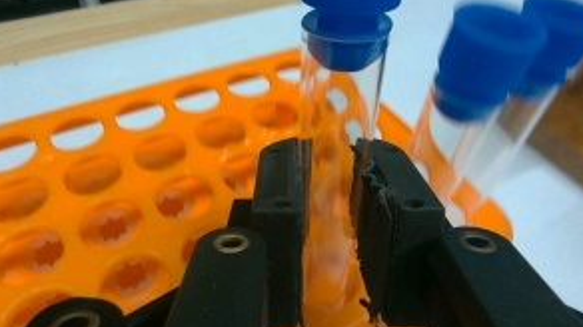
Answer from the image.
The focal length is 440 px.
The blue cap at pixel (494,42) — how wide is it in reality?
15 mm
